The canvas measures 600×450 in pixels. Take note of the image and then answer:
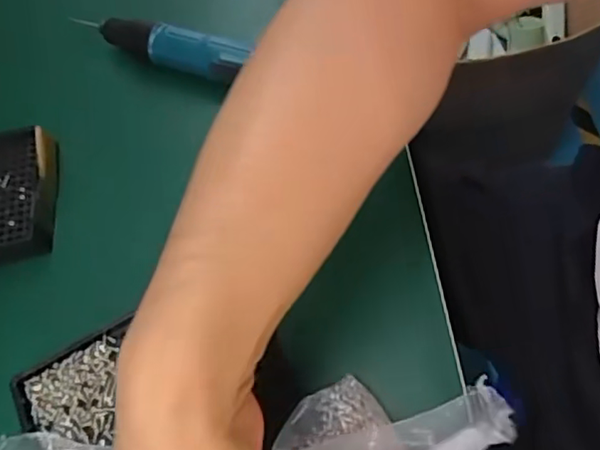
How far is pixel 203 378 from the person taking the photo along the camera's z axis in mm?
210

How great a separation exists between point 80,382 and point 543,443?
1.121 ft

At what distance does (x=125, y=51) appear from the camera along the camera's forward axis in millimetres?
447

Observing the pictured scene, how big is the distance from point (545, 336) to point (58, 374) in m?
0.369

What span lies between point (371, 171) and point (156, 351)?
0.120m

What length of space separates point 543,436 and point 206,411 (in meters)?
0.348

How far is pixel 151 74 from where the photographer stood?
0.448 metres

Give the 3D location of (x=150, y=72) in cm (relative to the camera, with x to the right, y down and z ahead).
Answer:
(-11.5, -12.2, 44.7)

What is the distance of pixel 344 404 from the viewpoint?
313 millimetres

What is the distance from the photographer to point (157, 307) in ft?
0.697

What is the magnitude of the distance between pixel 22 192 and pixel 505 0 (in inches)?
13.02

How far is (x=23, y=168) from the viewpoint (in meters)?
0.407

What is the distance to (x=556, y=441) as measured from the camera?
448 mm

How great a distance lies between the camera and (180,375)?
207 millimetres

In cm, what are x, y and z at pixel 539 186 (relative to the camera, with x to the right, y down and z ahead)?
(22.1, -3.7, 50.0)

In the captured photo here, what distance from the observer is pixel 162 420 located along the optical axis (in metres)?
0.202

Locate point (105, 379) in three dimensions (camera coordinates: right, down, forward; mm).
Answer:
(-106, 84, 343)
